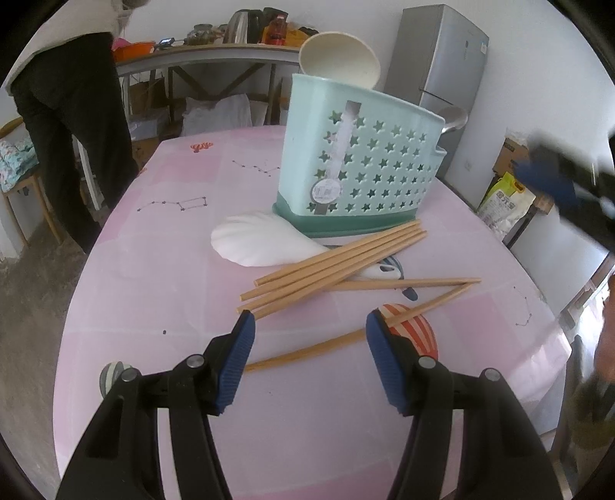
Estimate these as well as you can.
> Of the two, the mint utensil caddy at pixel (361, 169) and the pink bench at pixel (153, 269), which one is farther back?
mint utensil caddy
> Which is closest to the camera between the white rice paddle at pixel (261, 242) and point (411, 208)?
white rice paddle at pixel (261, 242)
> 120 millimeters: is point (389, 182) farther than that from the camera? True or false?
true
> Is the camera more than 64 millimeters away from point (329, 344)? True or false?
true
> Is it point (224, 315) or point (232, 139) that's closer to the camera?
point (224, 315)
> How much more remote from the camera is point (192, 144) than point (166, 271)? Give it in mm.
191
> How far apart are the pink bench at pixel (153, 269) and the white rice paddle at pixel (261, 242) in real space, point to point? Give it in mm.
91
